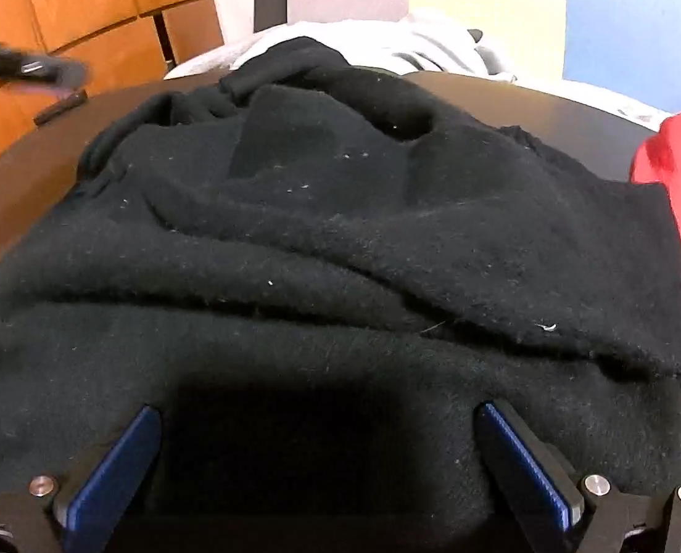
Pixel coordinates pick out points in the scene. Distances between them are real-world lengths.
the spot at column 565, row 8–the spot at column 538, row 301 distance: 88.5 cm
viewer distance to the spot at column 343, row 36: 71.9 cm
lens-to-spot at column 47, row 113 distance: 64.1 cm
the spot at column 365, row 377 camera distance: 10.9 cm
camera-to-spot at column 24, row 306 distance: 12.6 cm
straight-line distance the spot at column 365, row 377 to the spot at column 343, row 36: 82.5 cm
